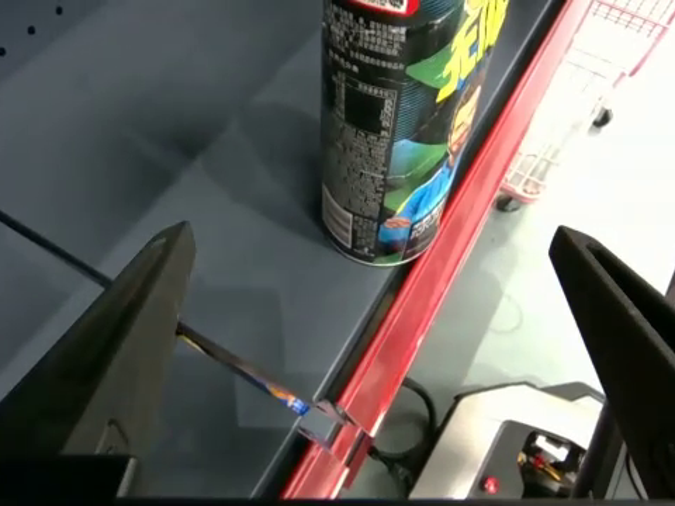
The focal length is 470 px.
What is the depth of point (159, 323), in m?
0.10
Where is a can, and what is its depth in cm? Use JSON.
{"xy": [408, 48], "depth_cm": 14.1}
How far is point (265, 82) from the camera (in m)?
0.32
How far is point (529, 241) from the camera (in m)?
1.32
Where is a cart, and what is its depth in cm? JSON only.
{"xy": [558, 120], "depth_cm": 151.9}
